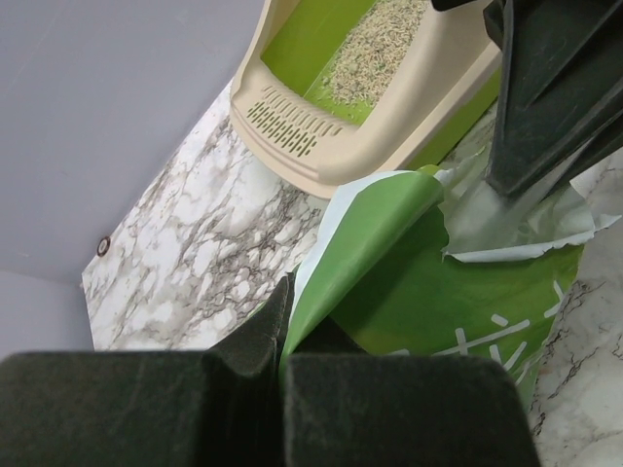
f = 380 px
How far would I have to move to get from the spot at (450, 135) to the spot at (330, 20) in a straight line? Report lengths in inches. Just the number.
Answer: 10.2
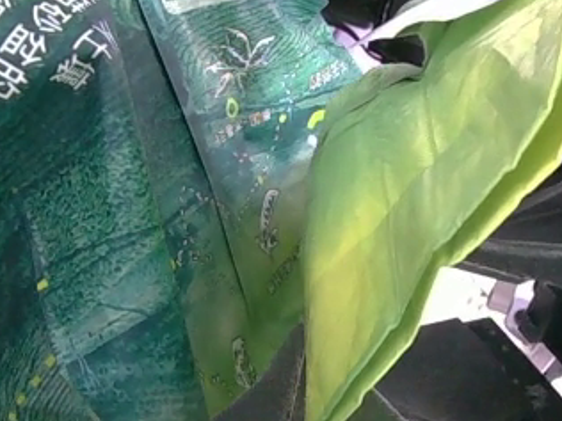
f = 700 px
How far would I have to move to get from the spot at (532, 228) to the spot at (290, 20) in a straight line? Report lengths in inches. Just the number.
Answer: 3.6
